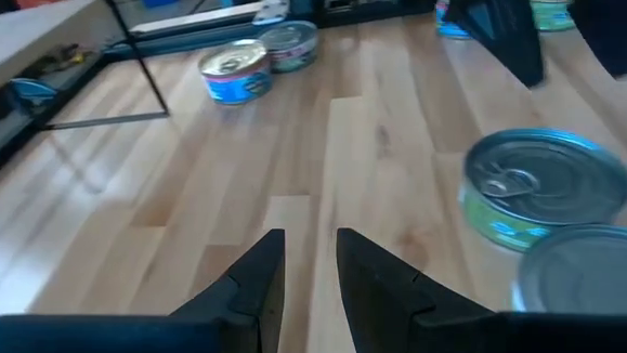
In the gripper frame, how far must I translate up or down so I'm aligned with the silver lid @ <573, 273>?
43mm down

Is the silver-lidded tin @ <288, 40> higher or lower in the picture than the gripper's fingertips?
Higher

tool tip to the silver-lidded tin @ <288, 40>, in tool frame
4mm left, 76mm up, 391mm forward

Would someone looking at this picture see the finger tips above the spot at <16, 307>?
Yes

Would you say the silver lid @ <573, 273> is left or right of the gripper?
Right

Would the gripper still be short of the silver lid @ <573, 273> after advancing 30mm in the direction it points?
Yes

